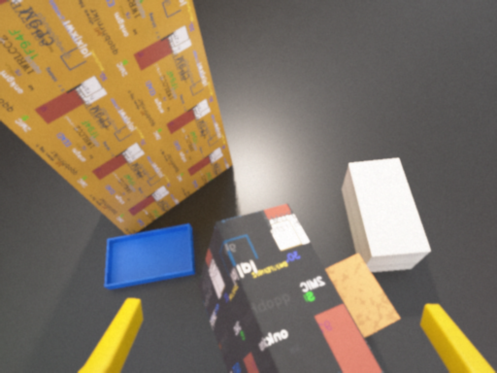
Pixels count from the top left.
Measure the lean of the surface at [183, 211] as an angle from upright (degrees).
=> 90°.
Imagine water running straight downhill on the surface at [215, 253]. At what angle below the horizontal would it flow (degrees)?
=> 70°.
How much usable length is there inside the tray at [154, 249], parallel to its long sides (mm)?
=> 71 millimeters.
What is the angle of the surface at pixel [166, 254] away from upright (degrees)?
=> 90°.
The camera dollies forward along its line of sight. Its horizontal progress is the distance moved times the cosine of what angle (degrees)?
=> 59°.
